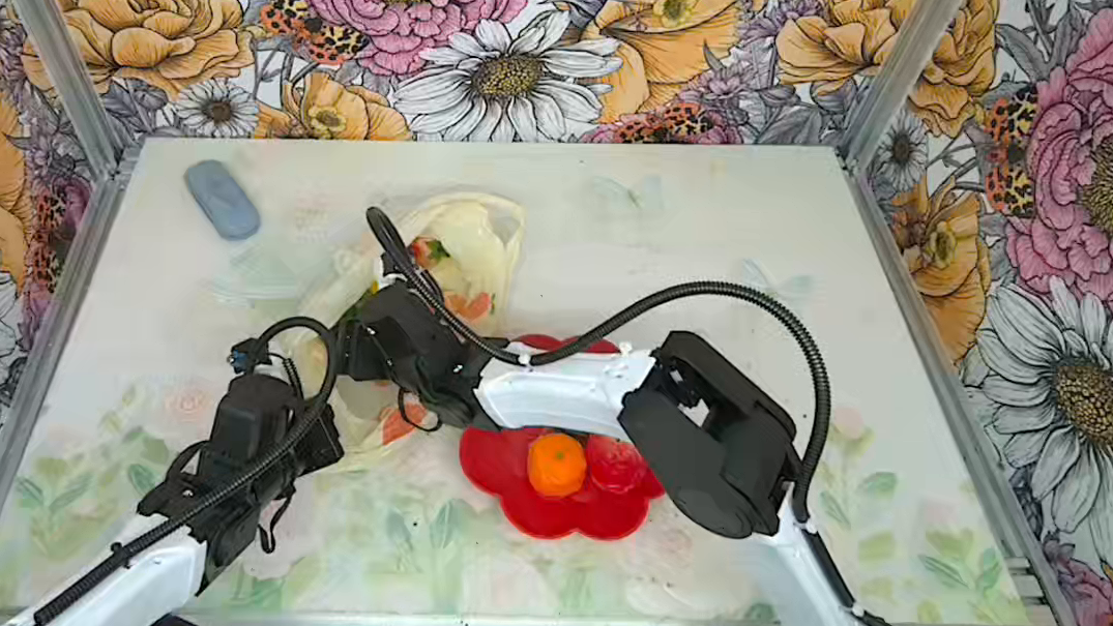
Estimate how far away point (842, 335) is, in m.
1.03
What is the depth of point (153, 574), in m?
0.55
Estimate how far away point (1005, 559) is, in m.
0.86
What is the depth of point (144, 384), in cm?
97.5
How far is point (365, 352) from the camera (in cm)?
86.7
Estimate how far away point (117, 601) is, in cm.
52.2
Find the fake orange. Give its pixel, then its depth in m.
(557, 465), 0.866 m
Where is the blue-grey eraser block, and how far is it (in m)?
(211, 184), 1.156 m
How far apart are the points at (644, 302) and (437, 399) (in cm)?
23.4
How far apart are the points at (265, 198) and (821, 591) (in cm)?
86.9
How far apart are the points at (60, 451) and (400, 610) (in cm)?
44.2
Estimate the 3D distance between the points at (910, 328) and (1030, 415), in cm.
16.7
